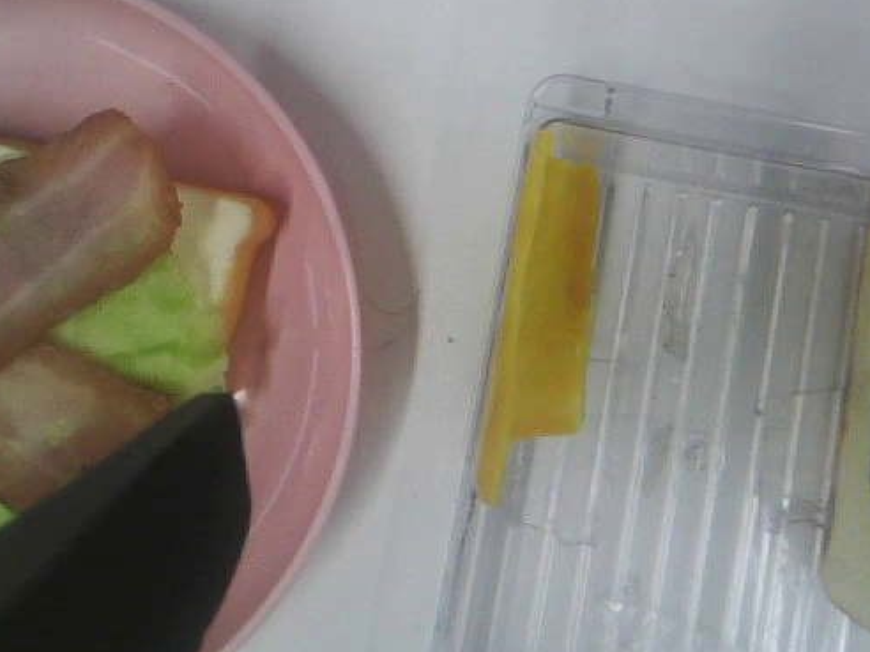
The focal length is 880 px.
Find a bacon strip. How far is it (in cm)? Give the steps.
Location: (78, 212)
Edges: (5, 164), (95, 299)
Apparent size = √((95 - 5)² + (299 - 164)²) = 162 px
Real size ≈ 4.2 cm
Depth = focal length · real size / apparent size = 880 · 4.2 / 162 = 22.8 cm
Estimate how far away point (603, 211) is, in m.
0.27
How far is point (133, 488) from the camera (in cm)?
9.1
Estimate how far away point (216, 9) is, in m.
0.27
